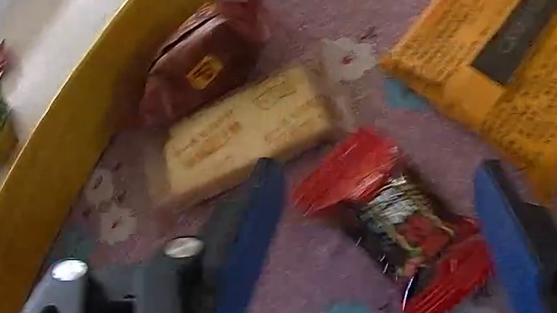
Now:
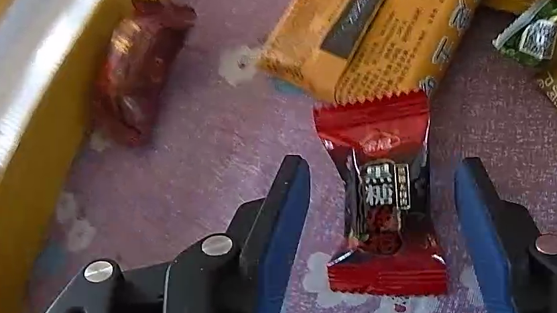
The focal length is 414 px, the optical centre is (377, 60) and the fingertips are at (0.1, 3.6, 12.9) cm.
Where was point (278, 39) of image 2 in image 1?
[415, 42]
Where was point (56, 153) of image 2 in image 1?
[97, 124]
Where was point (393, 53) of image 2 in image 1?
[556, 91]
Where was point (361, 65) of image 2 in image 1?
[518, 97]
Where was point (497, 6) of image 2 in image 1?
out of view
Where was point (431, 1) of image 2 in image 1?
out of view
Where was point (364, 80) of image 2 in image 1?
[520, 115]
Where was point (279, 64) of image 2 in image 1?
[415, 72]
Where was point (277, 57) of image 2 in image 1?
[413, 64]
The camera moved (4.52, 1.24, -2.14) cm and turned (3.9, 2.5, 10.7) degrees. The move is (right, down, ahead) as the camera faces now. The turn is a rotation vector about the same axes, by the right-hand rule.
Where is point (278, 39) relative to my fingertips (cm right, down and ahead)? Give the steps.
Match in image 1: (415, 42)
Lens distortion: small
Corrected for the turn = (415, 42) rotated by (-3.9, -2.5, -10.7) degrees = (396, 65)
Parallax in x = 396 - 278 = 118 px
Pixels from centre = 396 - 377 = 19 px
Depth = (focal length * move right - pixels from centre * move ahead) / parallax = (414 * 4.52 - 19 * (-2.14)) / 118 = (1871.28 - (-40.66)) / 118 = 1911.94 / 118 = 16.2 cm
Right of the camera = (x - centre x) * depth / focal length = (278 - 377) * 16.2 / 414 = -3.9 cm
Down from the camera = (y - centre y) * depth / focal length = (39 - 60) * 16.2 / 414 = -0.8 cm
From the fingertips = (right, down, depth) - fingertips = (-3.9, -0.8, 16.2) - (0.1, 3.6, 12.9) = (-4.0, -4.4, 3.3) cm
If I closed now, would that point be between the fingertips? no
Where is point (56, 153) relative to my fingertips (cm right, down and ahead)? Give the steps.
Match in image 1: (97, 124)
Lens distortion: too large to triangulate
Estimated depth ~ 16.3 cm
Right of the camera ~ -16.7 cm
Down from the camera ~ 4.9 cm
From the fingertips = (right, down, depth) - fingertips = (-16.7, 4.9, 16.3) - (0.1, 3.6, 12.9) = (-16.8, 1.3, 3.4) cm
If I closed now, would that point be between the fingertips? no
